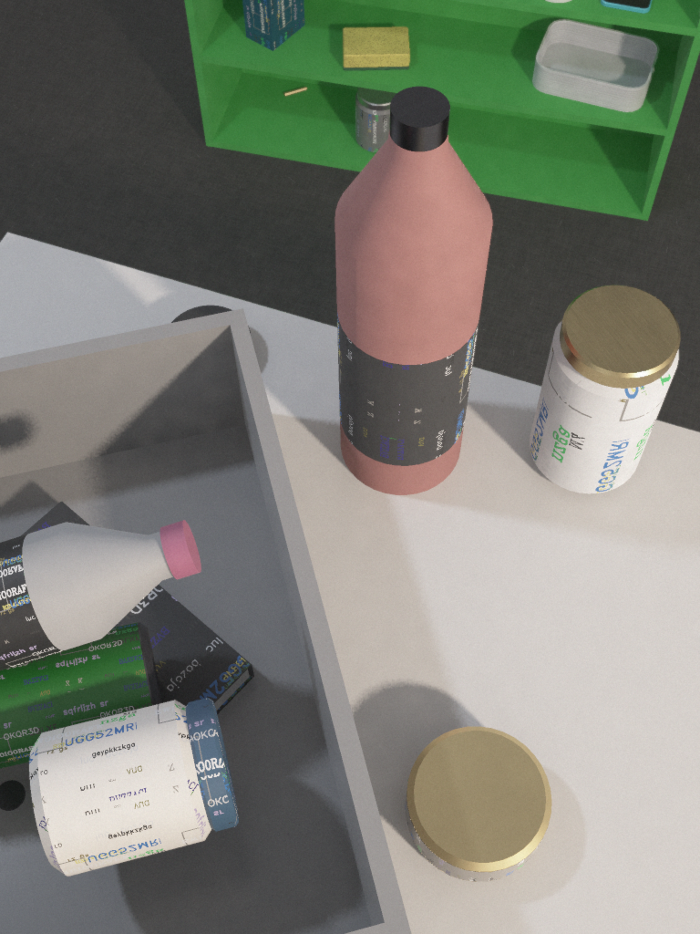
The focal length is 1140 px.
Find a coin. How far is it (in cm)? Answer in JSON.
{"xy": [11, 794], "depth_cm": 69.5}
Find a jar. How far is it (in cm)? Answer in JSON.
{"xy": [603, 388], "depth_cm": 70.3}
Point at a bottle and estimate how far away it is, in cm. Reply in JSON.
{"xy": [81, 583], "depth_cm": 59.2}
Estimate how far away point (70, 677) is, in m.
0.64
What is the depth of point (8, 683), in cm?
63.8
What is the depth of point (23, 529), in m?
0.79
